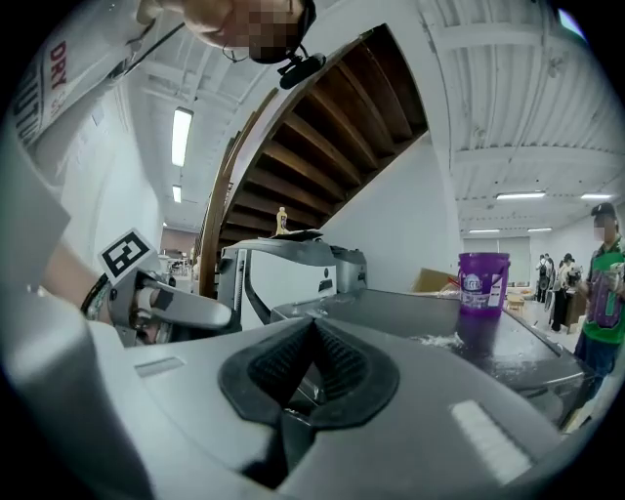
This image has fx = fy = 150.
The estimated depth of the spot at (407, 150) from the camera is 141 centimeters.
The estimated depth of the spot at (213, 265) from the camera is 134 centimeters.
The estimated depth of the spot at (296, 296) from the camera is 61 centimeters.
